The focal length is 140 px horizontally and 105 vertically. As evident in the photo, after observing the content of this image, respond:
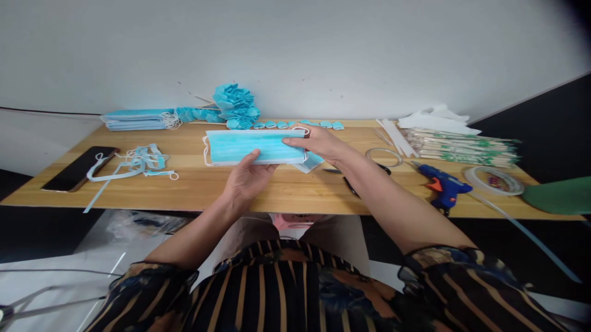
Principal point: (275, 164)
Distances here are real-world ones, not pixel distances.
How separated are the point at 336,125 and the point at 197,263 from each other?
1.815 feet

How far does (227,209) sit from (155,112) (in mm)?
488

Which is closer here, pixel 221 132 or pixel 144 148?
pixel 221 132

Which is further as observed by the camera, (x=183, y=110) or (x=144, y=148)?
(x=183, y=110)

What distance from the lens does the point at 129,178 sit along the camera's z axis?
0.349 m

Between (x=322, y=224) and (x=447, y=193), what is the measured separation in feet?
1.147

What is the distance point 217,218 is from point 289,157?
7.30 inches

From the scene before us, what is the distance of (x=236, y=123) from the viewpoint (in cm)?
41.5

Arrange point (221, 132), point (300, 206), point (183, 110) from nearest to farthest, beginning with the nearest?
1. point (221, 132)
2. point (300, 206)
3. point (183, 110)

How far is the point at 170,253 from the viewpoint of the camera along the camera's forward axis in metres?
0.225

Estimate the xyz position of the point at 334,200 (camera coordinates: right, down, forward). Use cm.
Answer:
(12.6, 10.1, 30.9)

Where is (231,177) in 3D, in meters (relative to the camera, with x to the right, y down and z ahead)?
(-0.076, 0.028, 0.250)

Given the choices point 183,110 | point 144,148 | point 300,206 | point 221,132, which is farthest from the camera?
point 183,110

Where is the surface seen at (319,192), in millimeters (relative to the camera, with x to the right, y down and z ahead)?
(95, 80, 320)

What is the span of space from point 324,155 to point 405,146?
1.084 ft

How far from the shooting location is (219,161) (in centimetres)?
26.4

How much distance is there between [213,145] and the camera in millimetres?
260

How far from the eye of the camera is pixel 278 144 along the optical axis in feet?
0.881

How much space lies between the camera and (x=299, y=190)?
0.322 metres

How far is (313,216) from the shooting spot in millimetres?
710

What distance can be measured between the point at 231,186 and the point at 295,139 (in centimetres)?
15.3

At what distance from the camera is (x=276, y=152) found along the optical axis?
0.274 meters
